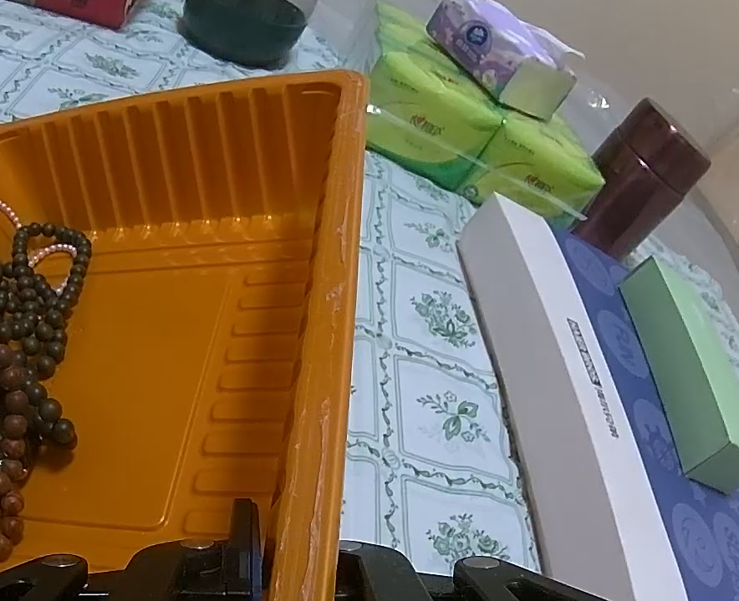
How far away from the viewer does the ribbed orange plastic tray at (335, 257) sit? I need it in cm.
16.6 cm
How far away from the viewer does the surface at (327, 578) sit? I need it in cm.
9.8 cm
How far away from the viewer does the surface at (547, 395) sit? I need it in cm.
37.9 cm
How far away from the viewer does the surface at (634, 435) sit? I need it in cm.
37.2 cm
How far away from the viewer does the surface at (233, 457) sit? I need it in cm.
19.6 cm
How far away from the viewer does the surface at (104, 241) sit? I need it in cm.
29.7 cm
